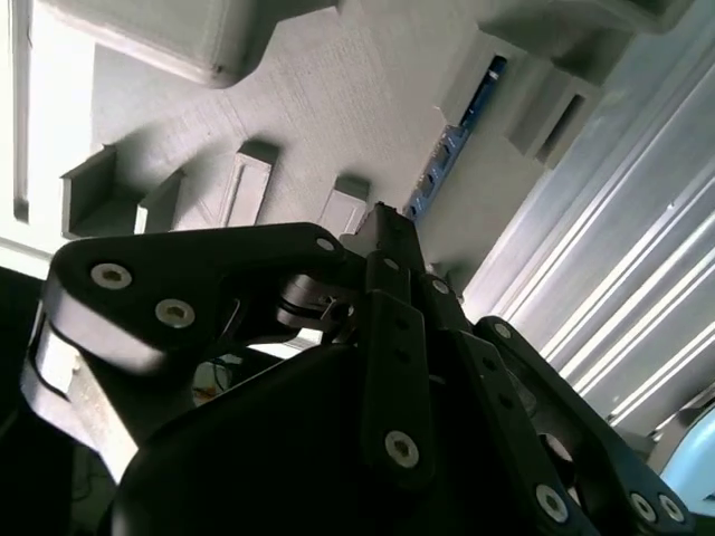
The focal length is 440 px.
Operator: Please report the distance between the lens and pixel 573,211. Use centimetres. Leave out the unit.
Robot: 22.6
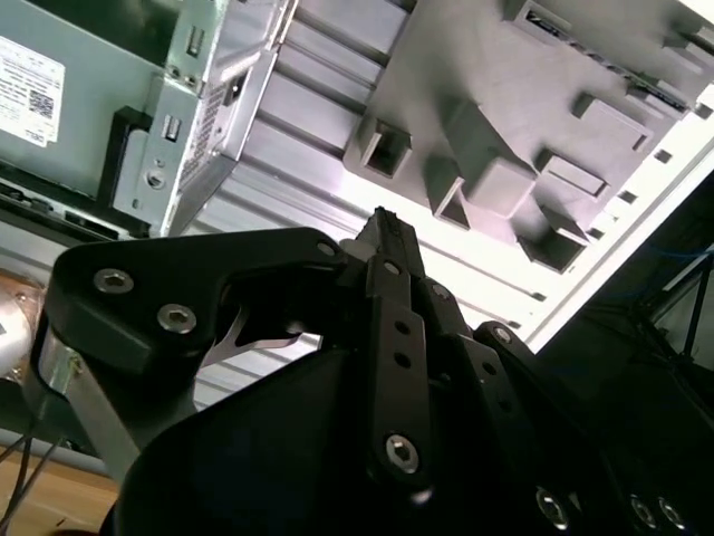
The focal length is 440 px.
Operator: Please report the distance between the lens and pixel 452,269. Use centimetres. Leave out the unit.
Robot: 41.9
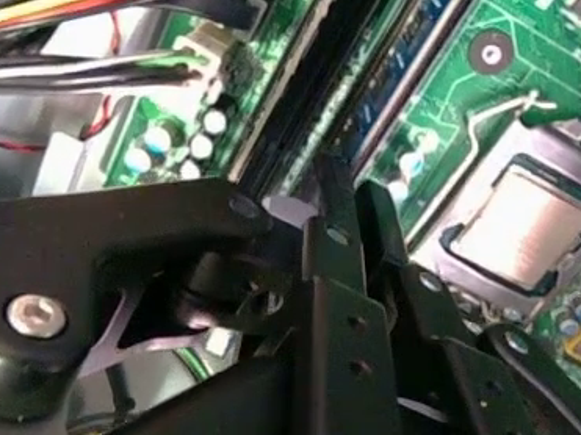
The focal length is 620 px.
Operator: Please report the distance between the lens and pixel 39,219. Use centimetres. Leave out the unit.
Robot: 8.9
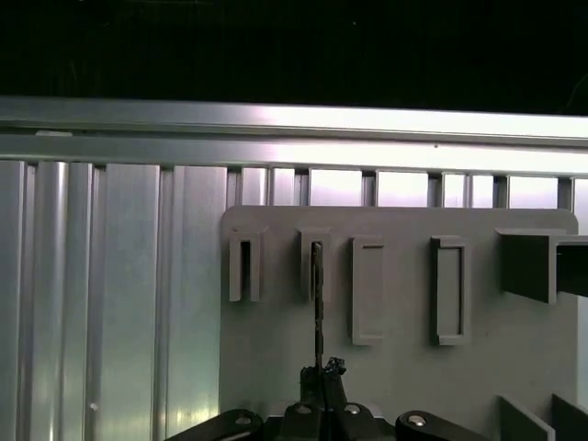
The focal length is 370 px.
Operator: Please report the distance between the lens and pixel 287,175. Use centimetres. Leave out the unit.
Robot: 21.2
